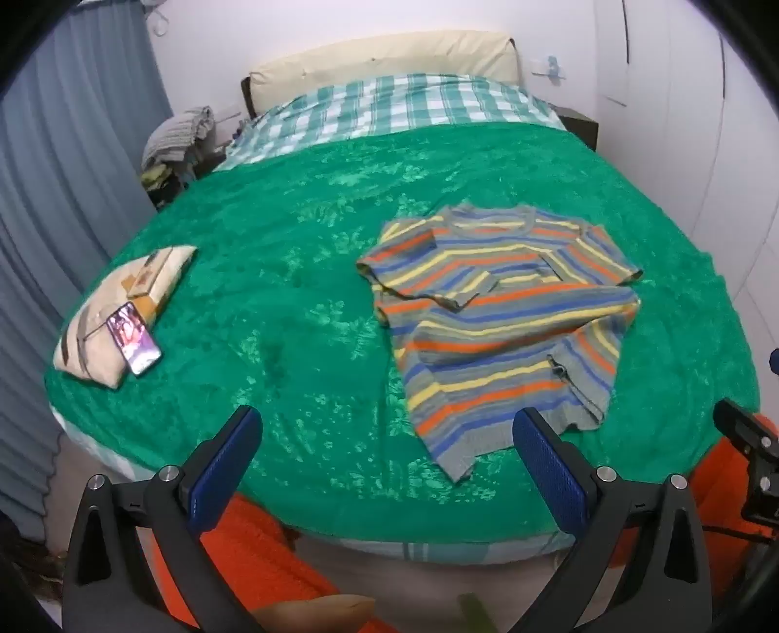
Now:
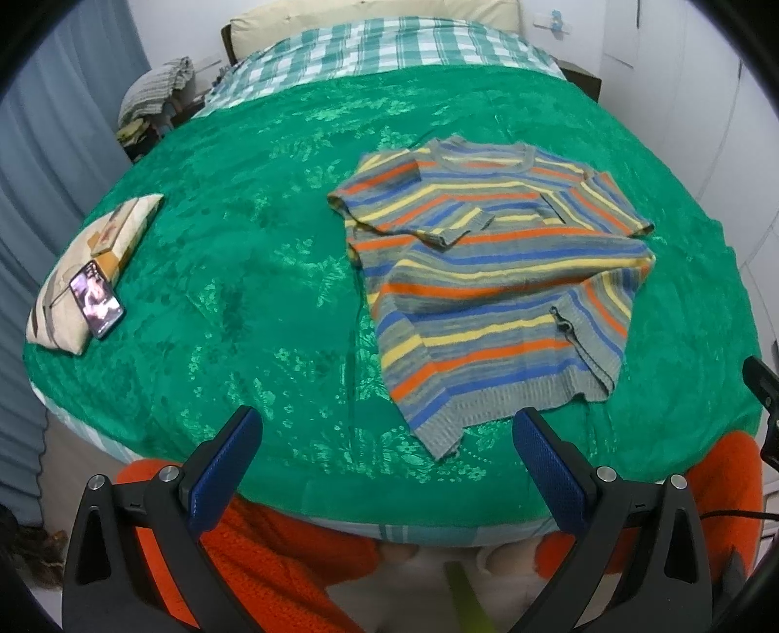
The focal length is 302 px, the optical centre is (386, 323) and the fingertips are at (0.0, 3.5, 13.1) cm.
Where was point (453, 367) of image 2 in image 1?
[466, 407]
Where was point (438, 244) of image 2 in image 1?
[453, 306]
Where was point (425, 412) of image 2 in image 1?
[444, 443]
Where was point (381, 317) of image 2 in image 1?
[407, 368]
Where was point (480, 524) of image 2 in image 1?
[491, 541]
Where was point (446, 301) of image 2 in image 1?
[460, 354]
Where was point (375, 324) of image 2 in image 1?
[402, 374]
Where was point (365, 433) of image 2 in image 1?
[394, 463]
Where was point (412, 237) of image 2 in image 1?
[430, 300]
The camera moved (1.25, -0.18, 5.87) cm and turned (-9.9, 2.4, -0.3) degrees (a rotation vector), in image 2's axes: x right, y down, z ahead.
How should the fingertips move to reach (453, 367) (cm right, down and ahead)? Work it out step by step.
Match in image 1: (466, 407)
Lens distortion: too large to triangulate
Depth ≈ 24.7 cm
Right of the camera ≈ 5.6 cm
Down from the camera ≈ 3.7 cm
Offset = (right, down, depth) - fingertips = (5.6, 3.7, 24.7) - (0.0, 3.5, 13.1) = (5.6, 0.2, 11.6) cm
Is that point where the fingertips would close? no
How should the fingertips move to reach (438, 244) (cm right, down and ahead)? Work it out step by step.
Match in image 1: (453, 306)
Lens distortion: small
Without the rotation = (453, 306) rotated by (9.9, -2.4, 0.3) degrees = (442, 253)
Shift in y = 253 - 244 = 9 px, too small to triangulate
Depth ≈ 30.6 cm
Right of the camera ≈ 5.5 cm
Down from the camera ≈ -8.3 cm
Offset = (right, down, depth) - fingertips = (5.5, -8.3, 30.6) - (0.0, 3.5, 13.1) = (5.5, -11.8, 17.5) cm
Is that point where the fingertips would close? no
